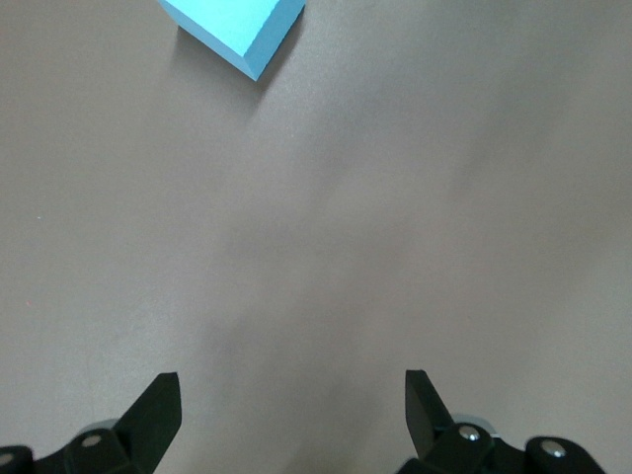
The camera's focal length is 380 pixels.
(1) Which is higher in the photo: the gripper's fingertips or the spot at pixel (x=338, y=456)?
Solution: The gripper's fingertips
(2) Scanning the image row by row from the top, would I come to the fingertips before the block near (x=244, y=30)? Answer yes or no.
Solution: No
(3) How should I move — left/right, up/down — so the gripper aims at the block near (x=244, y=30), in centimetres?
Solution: Left by 2.8 centimeters, up by 16.4 centimeters
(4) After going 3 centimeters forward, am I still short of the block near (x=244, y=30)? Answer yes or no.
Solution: Yes
